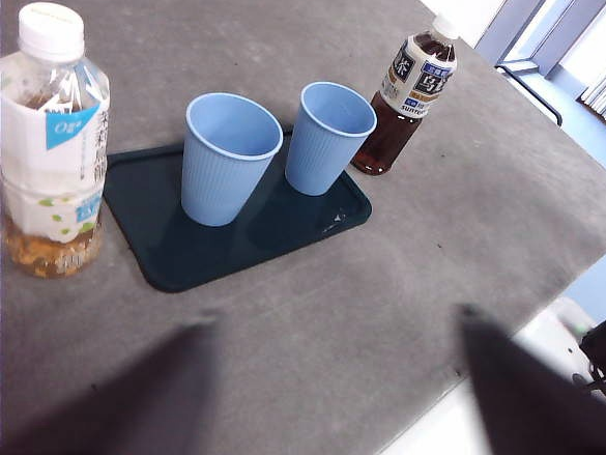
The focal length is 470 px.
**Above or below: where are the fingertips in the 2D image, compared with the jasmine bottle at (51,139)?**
below

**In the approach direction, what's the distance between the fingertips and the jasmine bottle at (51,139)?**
approximately 16.3 centimeters

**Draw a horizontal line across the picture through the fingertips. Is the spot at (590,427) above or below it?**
below

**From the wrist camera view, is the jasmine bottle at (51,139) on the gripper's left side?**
yes

